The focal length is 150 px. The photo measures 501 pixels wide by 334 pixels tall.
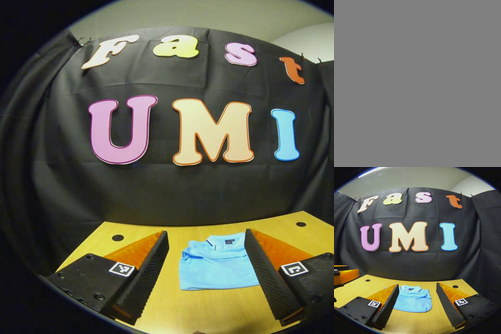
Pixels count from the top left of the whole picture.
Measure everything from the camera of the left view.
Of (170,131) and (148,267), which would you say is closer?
(148,267)

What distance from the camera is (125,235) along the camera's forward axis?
0.55 meters

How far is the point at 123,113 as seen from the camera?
1.892ft

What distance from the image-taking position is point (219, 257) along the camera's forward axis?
0.38 m

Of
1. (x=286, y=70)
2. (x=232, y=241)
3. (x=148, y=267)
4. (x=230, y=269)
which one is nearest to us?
(x=148, y=267)

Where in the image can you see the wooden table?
(208, 308)

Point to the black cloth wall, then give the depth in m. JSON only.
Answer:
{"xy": [199, 194], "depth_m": 0.588}

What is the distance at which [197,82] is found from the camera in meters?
0.56

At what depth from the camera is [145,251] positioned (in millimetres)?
101

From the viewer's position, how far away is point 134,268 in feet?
0.24

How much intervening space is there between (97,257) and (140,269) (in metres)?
0.03

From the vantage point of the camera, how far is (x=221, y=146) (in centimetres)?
55.5

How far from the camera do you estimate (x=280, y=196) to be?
553 mm

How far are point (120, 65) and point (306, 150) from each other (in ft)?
3.52

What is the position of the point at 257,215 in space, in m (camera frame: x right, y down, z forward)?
(0.401, 0.260, 0.577)

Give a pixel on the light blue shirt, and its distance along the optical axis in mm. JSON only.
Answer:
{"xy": [216, 262], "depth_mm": 345}

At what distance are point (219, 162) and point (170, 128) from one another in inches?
9.40

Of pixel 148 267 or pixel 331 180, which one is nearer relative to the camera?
pixel 148 267

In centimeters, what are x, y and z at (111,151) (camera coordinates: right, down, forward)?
(-23.1, -7.1, 58.8)

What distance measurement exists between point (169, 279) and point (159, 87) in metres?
0.77
